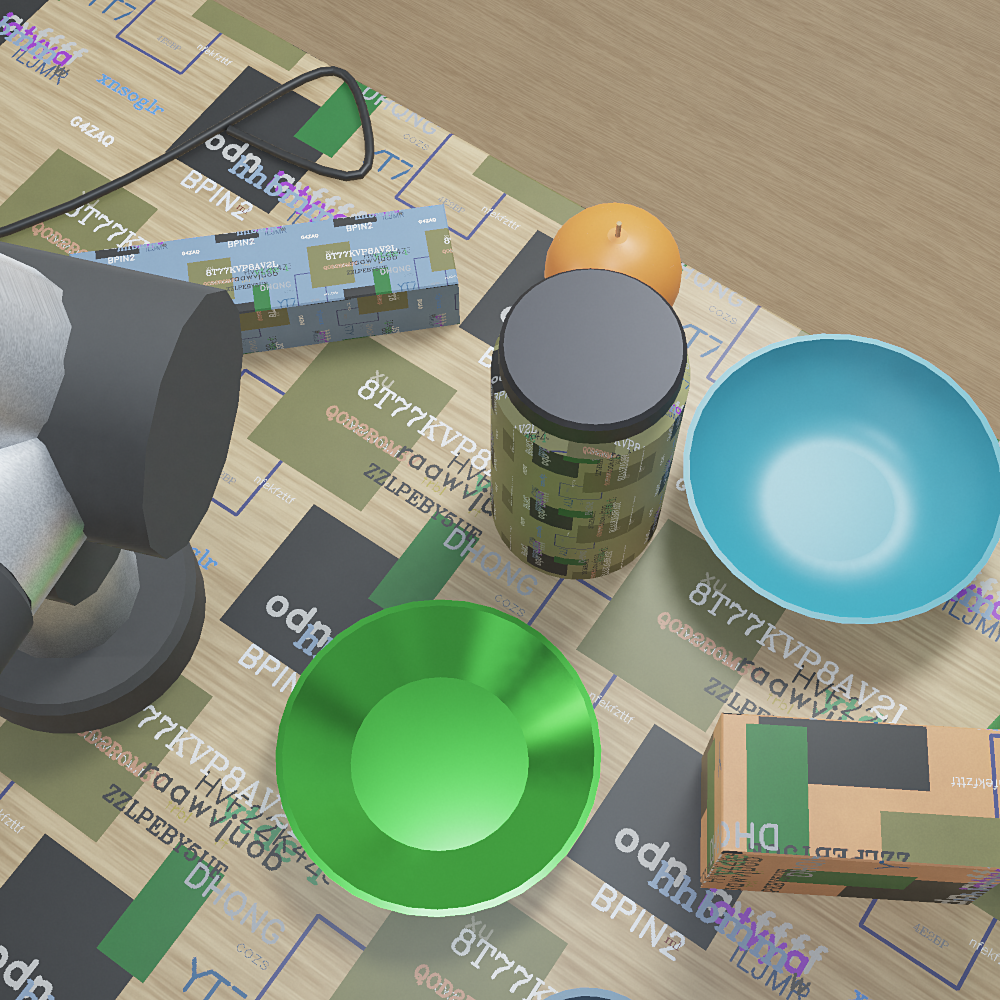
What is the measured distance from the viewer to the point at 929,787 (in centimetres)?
63.4

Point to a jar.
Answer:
[585,420]

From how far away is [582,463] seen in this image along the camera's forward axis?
63.1 cm

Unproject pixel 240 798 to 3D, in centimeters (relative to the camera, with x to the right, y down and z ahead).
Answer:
(-11.7, 13.5, 70.2)

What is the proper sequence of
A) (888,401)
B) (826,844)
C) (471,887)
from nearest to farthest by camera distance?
1. (826,844)
2. (471,887)
3. (888,401)

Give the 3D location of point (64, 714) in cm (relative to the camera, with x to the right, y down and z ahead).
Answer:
(-19.2, 9.4, 68.6)

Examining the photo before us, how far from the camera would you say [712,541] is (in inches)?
28.22

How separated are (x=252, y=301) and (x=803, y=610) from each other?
1.002ft

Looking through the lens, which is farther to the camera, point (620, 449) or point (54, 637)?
point (54, 637)

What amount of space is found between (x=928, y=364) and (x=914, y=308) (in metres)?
0.879

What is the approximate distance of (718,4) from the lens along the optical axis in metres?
1.771

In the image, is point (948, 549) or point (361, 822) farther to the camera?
point (948, 549)

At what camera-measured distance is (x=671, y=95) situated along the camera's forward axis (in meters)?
1.715

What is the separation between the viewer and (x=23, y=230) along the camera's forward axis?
0.834 m

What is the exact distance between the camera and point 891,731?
2.113ft

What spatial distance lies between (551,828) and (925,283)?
42.68 inches

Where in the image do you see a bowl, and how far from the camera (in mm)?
(844, 478), 768 mm

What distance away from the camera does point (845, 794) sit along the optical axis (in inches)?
24.91

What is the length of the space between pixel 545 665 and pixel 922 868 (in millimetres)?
186
